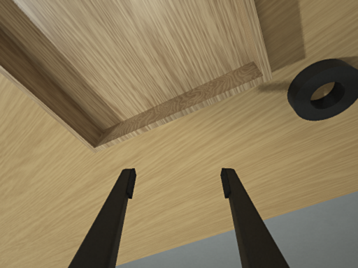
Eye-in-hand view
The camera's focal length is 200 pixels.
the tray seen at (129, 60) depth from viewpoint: 20.2 centimetres
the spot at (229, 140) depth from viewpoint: 27.4 centimetres
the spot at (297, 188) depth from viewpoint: 34.5 centimetres
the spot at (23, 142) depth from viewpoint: 29.0 centimetres
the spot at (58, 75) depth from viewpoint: 21.5 centimetres
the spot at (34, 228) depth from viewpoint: 48.9 centimetres
